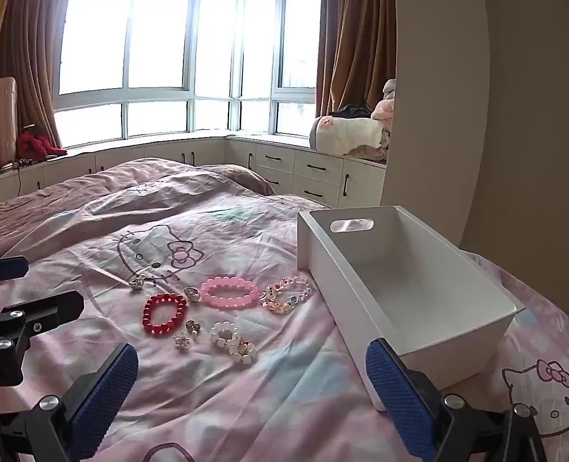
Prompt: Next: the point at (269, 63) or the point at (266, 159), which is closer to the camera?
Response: The point at (266, 159), it seems.

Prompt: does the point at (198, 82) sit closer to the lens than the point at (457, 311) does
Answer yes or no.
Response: no

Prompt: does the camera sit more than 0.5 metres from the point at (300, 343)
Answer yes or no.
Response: no

